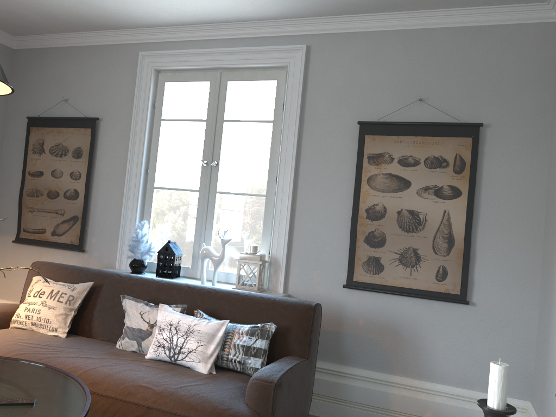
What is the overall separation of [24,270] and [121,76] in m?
1.91

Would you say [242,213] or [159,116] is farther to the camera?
[159,116]

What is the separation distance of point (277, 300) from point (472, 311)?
1226 mm

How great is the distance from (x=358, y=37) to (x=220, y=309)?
2069 mm

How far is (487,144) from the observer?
3032 mm

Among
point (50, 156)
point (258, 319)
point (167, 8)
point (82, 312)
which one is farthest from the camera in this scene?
point (50, 156)

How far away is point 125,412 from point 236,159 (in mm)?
1983

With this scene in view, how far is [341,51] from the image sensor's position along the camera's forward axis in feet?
11.2

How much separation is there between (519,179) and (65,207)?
11.4ft

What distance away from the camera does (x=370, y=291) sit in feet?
10.4

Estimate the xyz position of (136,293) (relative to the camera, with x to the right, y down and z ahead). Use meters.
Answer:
(-0.91, 0.57, 3.11)

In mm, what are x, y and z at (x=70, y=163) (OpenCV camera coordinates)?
(-1773, -360, 4111)

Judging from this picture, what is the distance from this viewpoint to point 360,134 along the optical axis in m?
3.26

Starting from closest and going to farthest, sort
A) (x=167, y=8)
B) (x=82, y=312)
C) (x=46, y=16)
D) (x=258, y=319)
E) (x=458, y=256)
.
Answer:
(x=258, y=319)
(x=458, y=256)
(x=82, y=312)
(x=167, y=8)
(x=46, y=16)

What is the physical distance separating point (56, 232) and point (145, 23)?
190 cm

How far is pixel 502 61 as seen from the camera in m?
3.04

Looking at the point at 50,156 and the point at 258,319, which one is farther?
the point at 50,156

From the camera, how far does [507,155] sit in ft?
9.81

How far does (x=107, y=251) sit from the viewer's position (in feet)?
13.0

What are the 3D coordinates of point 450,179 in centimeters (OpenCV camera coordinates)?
(110, -16, 305)

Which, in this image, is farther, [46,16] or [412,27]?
[46,16]

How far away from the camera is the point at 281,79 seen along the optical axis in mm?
3588

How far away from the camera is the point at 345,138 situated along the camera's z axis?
3.35 m
